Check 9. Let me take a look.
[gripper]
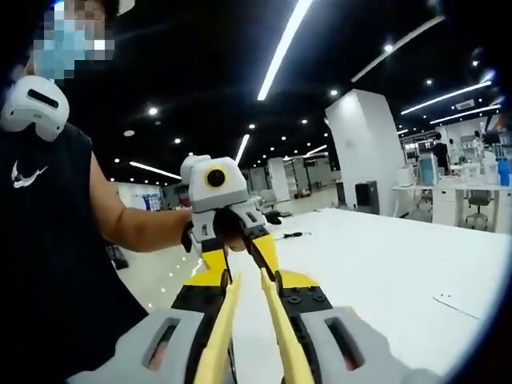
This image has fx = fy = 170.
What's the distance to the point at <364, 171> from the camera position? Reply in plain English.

Along the camera's viewing axis, the point at <364, 171> is 2.49m out.

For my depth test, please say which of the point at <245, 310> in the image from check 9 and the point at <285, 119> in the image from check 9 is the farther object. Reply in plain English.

Comparing the point at <245, 310> in the image from check 9 with the point at <285, 119> in the image from check 9, the object at greater depth is the point at <285, 119> in the image from check 9.

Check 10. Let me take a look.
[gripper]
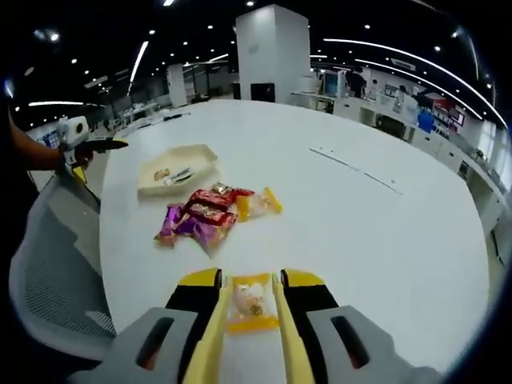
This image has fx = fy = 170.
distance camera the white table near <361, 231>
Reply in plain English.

From the viewpoint of this photo, the white table near <361, 231> is 0.23m away.

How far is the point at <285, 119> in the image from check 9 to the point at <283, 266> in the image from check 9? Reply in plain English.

The point at <285, 119> in the image from check 9 and the point at <283, 266> in the image from check 9 sit about 3.75m from each other.

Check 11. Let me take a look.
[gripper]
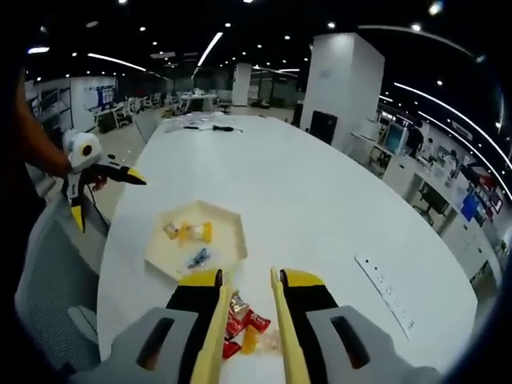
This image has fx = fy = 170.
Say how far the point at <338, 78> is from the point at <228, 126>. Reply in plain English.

A string stretched from the point at <338, 78> to the point at <228, 126> would measure 2.30m.

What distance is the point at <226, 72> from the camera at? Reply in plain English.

Seen from the camera, the point at <226, 72> lies at a depth of 5.04m.

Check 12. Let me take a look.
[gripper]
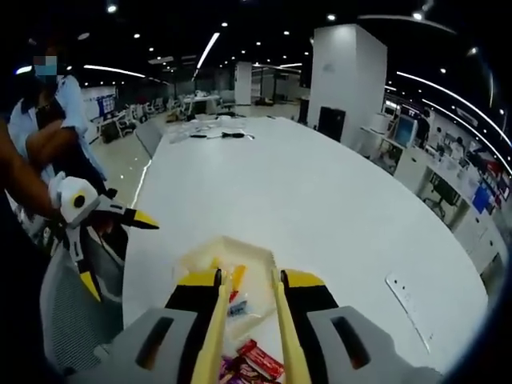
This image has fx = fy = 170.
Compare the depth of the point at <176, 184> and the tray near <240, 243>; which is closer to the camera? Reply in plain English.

Looking at the point at <176, 184> and the tray near <240, 243>, the camera sits closer to the tray near <240, 243>.

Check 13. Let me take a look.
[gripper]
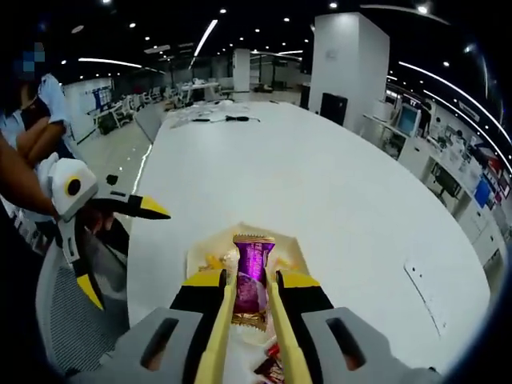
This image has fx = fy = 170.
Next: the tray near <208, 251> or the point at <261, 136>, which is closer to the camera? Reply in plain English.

Between the tray near <208, 251> and the point at <261, 136>, the lens is nearest to the tray near <208, 251>.

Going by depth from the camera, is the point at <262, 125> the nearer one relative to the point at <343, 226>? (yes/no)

no

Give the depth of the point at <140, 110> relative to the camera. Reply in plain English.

The point at <140, 110> lies at roughly 0.74m from the camera.

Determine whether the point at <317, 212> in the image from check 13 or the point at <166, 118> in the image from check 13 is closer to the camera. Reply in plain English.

Comparing the point at <317, 212> in the image from check 13 with the point at <166, 118> in the image from check 13, the nearer to the camera is the point at <317, 212> in the image from check 13.

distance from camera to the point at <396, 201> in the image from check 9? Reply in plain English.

The point at <396, 201> in the image from check 9 has a depth from the camera of 2.09m.

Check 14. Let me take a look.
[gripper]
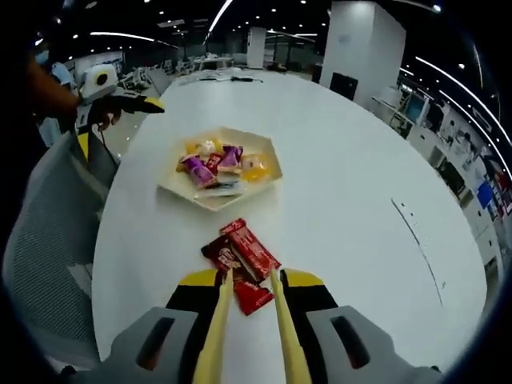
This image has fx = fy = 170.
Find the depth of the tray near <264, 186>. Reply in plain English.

The tray near <264, 186> sits 0.24m from the camera.

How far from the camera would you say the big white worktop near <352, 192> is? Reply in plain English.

The big white worktop near <352, 192> lies at roughly 0.29m from the camera.

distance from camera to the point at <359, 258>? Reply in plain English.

Looking through the camera, the point at <359, 258> is about 0.20m away.

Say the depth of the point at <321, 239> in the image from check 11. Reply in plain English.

From where the picture was taken, the point at <321, 239> in the image from check 11 is about 0.39m away.

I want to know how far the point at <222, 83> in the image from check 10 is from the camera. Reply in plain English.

The distance between the lens and the point at <222, 83> in the image from check 10 is 5.23m.

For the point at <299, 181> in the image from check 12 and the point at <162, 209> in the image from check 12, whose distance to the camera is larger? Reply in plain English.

Of the point at <299, 181> in the image from check 12 and the point at <162, 209> in the image from check 12, the one farther from the camera is the point at <299, 181> in the image from check 12.

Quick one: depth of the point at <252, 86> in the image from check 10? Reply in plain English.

In camera coordinates, the point at <252, 86> in the image from check 10 has a depth of 2.43m.

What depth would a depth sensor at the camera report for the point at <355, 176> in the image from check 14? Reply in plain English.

Relative to the camera, the point at <355, 176> in the image from check 14 sits at a depth of 0.32m.

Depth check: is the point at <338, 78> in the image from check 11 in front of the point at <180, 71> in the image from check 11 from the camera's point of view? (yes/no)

yes

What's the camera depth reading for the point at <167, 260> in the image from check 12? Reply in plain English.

The camera's distance to the point at <167, 260> in the image from check 12 comes out to 0.33m.

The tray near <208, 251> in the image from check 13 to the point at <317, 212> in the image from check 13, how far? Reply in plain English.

As the crow flies, the tray near <208, 251> in the image from check 13 to the point at <317, 212> in the image from check 13 is 0.27m.

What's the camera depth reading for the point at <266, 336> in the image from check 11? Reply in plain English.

The camera's distance to the point at <266, 336> in the image from check 11 comes out to 0.19m.

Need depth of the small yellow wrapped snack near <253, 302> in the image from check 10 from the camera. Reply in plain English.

The picture puts the small yellow wrapped snack near <253, 302> in the image from check 10 at a depth of 0.15m.

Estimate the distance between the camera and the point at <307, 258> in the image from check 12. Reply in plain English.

The estimated depth of the point at <307, 258> in the image from check 12 from the camera is 0.35m.

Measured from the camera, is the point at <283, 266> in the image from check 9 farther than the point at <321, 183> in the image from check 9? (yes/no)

no

